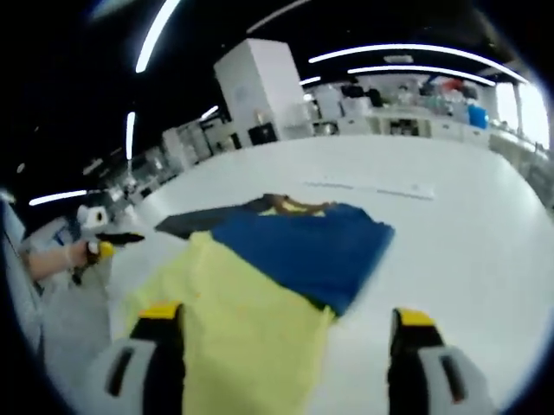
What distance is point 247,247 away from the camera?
0.928 feet

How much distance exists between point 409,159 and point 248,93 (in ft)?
9.230

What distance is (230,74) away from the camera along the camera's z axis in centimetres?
218.8

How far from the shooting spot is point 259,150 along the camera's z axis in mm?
1123

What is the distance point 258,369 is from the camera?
0.403ft

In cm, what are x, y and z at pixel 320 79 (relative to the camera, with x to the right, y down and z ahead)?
(116.1, -472.5, 445.4)

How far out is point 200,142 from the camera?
205.44 inches

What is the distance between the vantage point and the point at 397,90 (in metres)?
3.690

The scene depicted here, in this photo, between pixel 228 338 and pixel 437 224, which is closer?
pixel 228 338

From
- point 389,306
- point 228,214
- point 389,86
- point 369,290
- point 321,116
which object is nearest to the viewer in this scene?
point 389,306

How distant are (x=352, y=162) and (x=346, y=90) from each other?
12.379ft

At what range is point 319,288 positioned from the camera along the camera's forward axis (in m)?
0.183

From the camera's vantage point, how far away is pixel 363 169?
43.5 cm

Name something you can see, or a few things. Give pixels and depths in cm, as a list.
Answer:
- yellow panel (224, 328): 16.9 cm
- thin pale strip (367, 188): 34.6 cm
- blue panel (303, 242): 25.6 cm

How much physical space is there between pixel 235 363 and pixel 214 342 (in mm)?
37

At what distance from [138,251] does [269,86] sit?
2.825 m

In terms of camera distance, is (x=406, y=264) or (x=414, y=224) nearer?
(x=406, y=264)

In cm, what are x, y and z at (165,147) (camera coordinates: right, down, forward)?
(-376.3, -239.5, 443.4)
